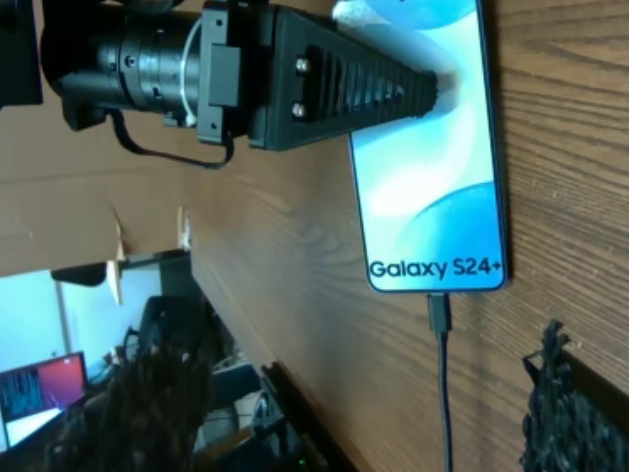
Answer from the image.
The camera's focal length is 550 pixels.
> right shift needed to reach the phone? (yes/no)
Yes
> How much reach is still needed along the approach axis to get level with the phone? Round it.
Close to 19 cm.
